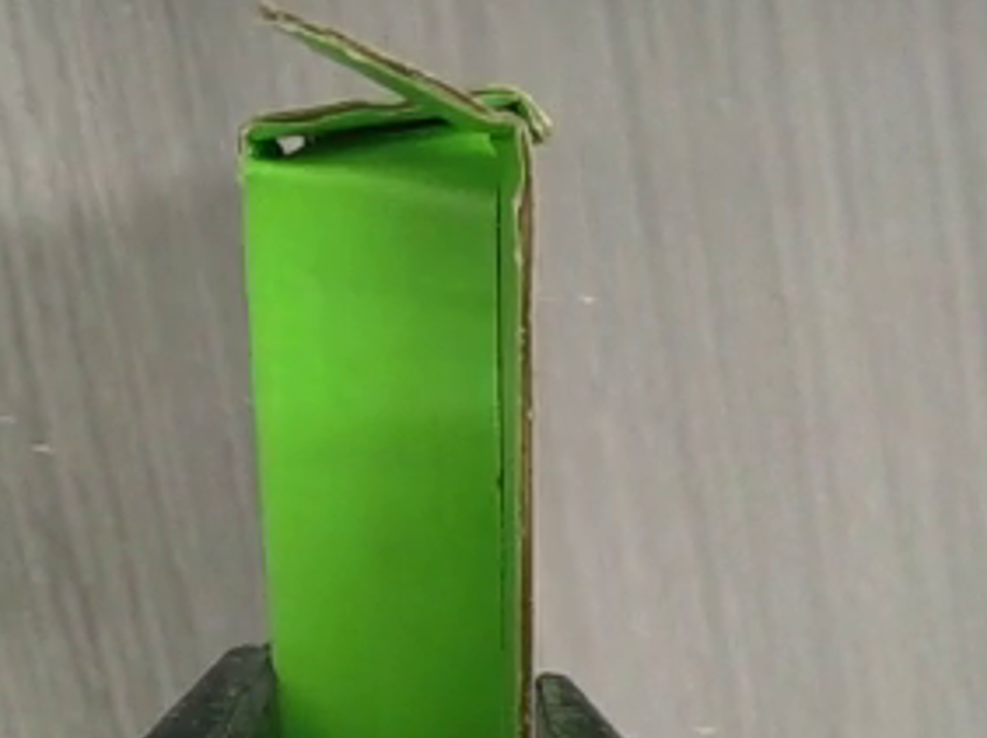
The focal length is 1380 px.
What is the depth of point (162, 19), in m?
0.251
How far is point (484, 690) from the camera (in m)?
0.126
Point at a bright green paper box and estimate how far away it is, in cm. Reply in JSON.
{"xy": [390, 208], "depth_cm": 11.6}
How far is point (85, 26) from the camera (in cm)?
24.4
